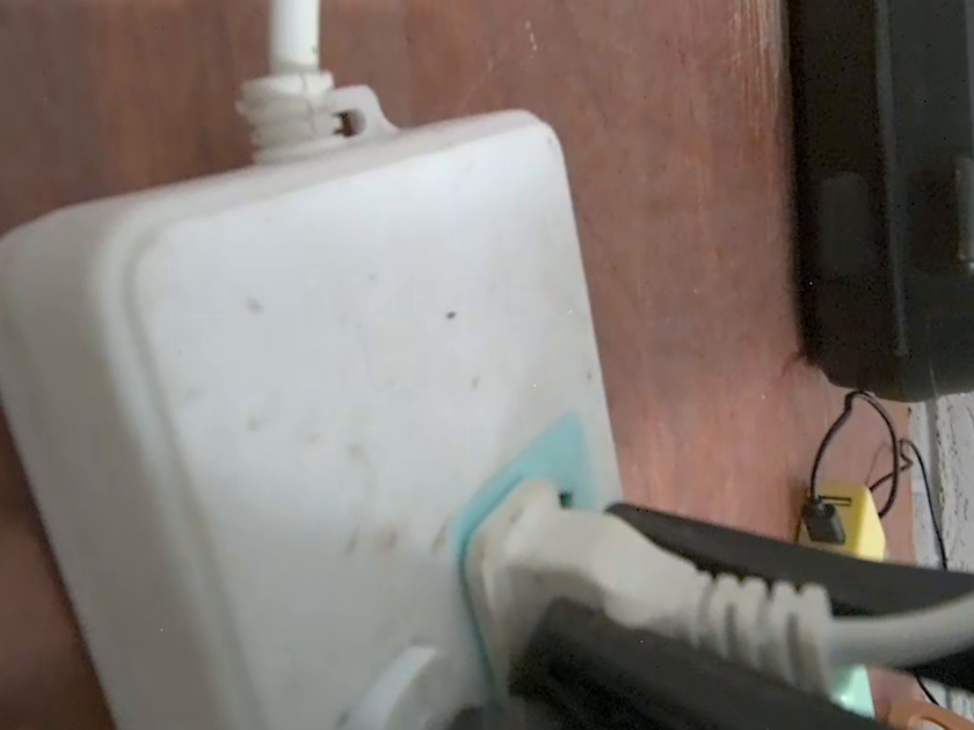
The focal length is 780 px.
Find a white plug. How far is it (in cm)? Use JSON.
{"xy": [551, 553], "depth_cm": 9.8}
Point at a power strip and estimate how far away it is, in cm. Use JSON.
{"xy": [296, 360], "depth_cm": 7.8}
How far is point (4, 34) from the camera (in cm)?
8.2
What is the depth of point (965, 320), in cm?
31.0
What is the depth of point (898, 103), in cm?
31.5
